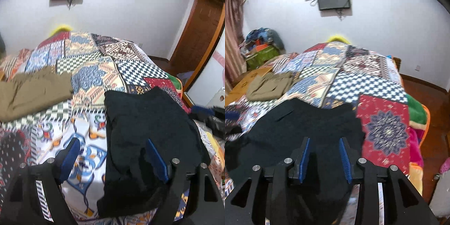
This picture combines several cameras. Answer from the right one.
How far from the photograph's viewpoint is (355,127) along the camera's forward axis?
19.6 centimetres

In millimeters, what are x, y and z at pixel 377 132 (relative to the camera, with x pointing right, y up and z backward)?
(99, -48, -245)

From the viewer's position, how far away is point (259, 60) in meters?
1.144

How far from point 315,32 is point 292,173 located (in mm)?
1661

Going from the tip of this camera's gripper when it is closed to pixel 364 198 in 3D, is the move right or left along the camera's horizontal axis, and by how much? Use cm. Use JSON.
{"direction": "right", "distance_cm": 3.2}

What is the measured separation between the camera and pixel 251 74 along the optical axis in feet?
2.419

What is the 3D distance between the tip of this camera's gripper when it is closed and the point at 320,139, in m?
0.051

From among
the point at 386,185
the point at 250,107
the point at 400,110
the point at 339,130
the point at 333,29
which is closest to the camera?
the point at 386,185

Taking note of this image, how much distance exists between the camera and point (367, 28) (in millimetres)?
1047

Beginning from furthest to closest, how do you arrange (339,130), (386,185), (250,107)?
1. (250,107)
2. (339,130)
3. (386,185)

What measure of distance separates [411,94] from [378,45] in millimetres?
788

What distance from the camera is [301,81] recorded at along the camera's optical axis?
361 mm

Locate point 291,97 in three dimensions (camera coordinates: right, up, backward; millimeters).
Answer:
(-143, 46, -309)

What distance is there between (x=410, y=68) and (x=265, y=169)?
1.867 m

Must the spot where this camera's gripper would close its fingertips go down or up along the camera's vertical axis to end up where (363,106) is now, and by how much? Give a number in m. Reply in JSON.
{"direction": "up", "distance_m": 0.055}

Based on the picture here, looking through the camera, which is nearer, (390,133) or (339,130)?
(339,130)

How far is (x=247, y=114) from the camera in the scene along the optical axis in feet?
0.912

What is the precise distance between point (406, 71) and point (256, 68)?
2.396 m

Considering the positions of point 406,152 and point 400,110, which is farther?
point 400,110

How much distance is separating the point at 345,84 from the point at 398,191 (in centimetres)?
33.1

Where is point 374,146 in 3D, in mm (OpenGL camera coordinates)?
(85, -77, -224)

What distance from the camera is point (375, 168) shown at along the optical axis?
68 mm

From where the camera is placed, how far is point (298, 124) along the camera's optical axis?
205mm

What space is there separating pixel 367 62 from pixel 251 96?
567 millimetres

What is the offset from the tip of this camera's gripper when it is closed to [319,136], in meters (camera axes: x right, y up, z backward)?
(-0.016, -0.003, -0.054)

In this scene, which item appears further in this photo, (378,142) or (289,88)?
(289,88)

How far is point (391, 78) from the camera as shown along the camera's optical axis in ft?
1.244
